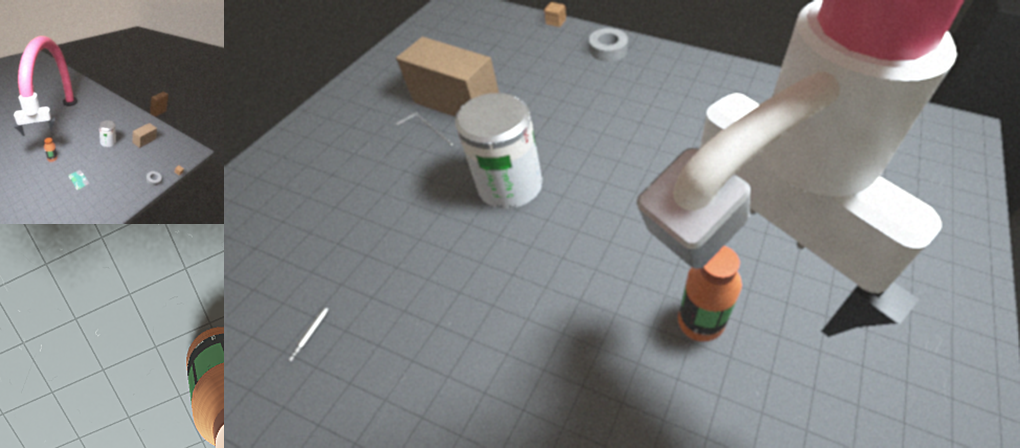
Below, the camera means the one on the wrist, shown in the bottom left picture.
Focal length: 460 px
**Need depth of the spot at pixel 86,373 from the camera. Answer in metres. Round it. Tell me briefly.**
In this image, the depth of the spot at pixel 86,373 is roughly 0.31 metres.

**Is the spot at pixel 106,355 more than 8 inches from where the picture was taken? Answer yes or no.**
yes

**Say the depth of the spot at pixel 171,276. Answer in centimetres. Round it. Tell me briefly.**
Seen from the camera, the spot at pixel 171,276 lies at a depth of 29 centimetres.

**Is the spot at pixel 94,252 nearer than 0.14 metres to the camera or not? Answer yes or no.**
no

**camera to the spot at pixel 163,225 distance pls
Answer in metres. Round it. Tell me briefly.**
The spot at pixel 163,225 is at a depth of 0.28 metres.

